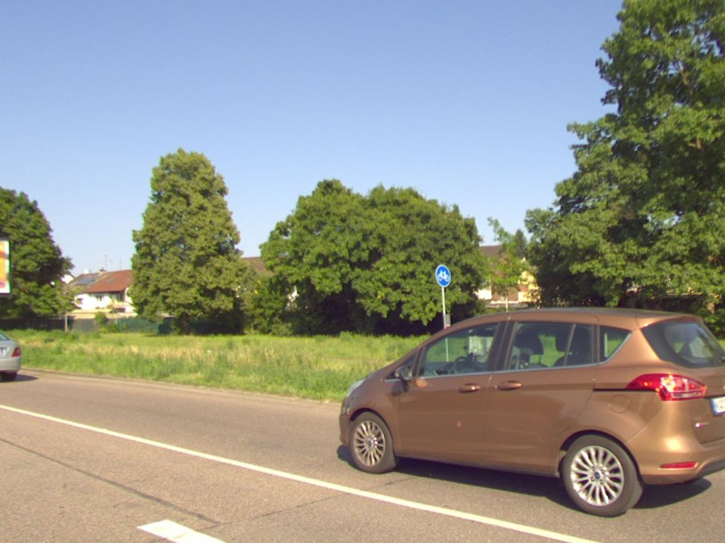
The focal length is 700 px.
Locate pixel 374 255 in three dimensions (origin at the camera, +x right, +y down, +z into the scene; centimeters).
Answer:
(92, -109, 4961)

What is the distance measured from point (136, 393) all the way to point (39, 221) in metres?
62.6

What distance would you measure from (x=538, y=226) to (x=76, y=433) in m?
34.7

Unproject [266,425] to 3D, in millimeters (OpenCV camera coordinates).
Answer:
(-1375, 2165, 10185)

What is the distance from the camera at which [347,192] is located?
156 feet

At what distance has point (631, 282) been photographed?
136 feet

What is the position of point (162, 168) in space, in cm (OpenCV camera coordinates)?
(-1629, -816, 5981)

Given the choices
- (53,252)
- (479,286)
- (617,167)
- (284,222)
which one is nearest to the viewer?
(617,167)

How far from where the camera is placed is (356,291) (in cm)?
4407

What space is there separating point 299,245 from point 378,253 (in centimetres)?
737

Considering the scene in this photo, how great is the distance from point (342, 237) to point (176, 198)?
20.3 m

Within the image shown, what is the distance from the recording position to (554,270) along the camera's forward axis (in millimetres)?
45592

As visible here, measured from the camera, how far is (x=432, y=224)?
44687 mm

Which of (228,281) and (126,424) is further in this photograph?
(228,281)

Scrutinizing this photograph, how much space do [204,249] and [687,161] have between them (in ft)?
117

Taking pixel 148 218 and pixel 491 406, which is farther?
pixel 148 218

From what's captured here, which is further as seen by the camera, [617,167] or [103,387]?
[617,167]

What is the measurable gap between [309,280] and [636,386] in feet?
137

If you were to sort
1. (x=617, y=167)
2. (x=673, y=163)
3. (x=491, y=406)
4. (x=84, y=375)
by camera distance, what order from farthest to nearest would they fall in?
(x=617, y=167) > (x=673, y=163) > (x=84, y=375) > (x=491, y=406)

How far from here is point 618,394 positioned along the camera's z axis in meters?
4.92

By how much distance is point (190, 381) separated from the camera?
16.2 m

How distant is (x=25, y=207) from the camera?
7072cm

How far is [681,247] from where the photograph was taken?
106 feet
